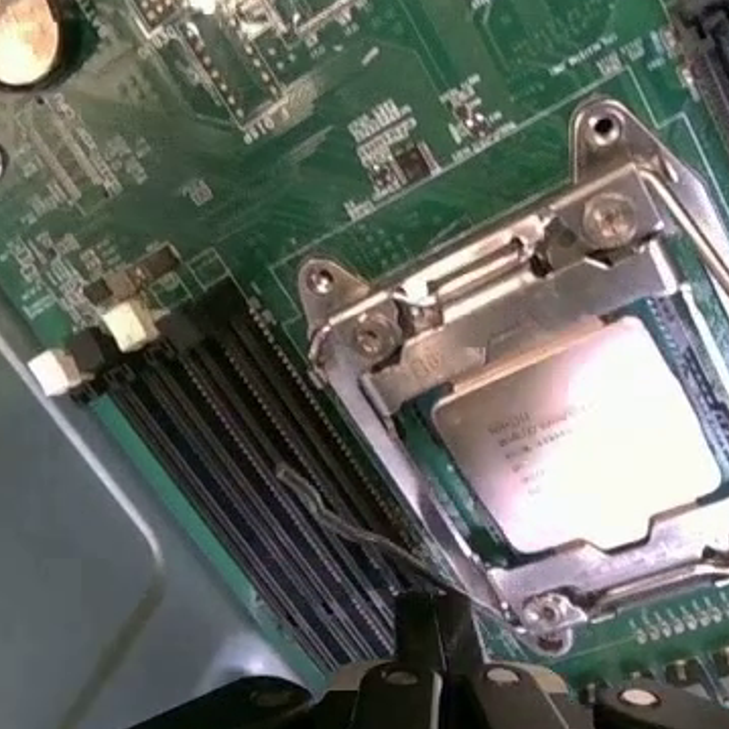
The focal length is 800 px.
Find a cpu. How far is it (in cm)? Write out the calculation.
Location: (587, 435)
Opposite edges: (482, 502), (681, 388)
Size in pixels = √((681 − 482)² + (502 − 388)²) = 229 px
Physical size ≈ 4.3 cm
Depth = focal length × physical size / size in pixels = 800 × 4.3 / 229 = 15.0 cm
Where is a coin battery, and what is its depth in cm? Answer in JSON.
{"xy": [3, 23], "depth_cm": 13.7}
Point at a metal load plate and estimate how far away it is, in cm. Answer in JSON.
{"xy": [537, 262], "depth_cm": 13.8}
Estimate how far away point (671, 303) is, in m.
0.135
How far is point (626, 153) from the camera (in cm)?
12.9
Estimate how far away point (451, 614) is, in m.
0.135
